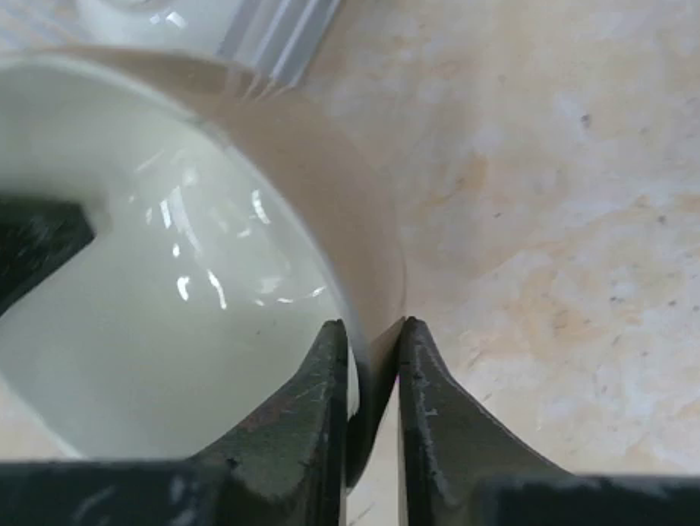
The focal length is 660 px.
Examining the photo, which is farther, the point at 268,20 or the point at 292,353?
the point at 268,20

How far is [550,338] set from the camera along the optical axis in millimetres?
303

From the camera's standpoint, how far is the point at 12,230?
159mm

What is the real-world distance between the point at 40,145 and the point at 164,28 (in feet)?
0.424

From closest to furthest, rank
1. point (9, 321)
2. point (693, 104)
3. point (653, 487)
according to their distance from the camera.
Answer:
point (653, 487) → point (9, 321) → point (693, 104)

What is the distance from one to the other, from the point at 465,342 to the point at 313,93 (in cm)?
14.8

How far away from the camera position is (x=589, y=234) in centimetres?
29.5

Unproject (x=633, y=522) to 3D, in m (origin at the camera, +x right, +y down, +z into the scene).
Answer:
(0.014, 0.013, 0.031)

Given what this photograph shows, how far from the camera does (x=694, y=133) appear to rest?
27.7 centimetres

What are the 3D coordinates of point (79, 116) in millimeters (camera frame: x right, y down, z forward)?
(-64, -35, 159)

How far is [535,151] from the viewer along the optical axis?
301 mm

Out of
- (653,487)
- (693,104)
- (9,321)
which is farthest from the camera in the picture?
(693,104)

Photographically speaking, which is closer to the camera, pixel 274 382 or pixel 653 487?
pixel 653 487

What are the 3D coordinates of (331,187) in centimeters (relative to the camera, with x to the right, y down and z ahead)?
(-0.3, -1.5, 13.4)

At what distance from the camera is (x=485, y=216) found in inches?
12.24

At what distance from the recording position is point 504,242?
0.308 metres

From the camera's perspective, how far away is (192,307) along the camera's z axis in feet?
0.637

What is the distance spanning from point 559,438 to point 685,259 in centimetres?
10.0

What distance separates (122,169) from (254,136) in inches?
2.65

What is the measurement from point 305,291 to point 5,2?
33.7 centimetres

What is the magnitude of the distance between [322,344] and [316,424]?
0.125ft

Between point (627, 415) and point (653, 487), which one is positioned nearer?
point (653, 487)

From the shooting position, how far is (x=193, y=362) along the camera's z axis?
192 millimetres
